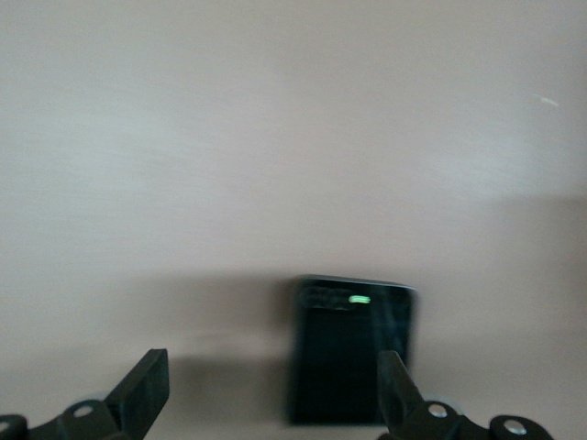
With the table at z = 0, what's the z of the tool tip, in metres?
about 0.040m
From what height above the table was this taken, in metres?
about 0.203m
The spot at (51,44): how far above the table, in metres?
about 0.000m
